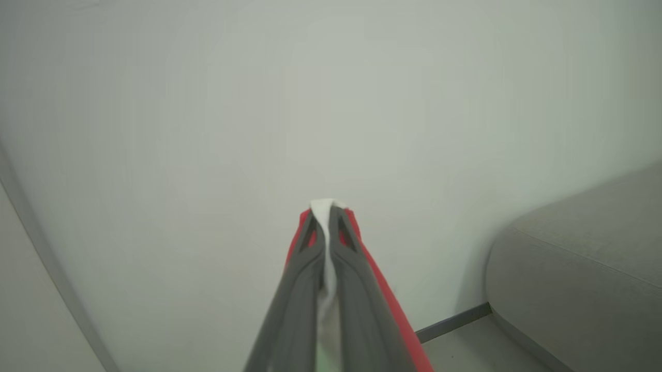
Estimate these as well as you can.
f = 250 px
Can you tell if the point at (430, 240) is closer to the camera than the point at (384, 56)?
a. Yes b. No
b. No
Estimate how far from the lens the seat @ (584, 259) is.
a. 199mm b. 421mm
b. 421mm
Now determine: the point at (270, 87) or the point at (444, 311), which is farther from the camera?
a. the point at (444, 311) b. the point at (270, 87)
a. the point at (444, 311)
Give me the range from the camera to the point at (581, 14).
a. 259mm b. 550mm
b. 550mm
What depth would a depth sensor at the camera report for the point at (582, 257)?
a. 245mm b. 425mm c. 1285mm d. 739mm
b. 425mm
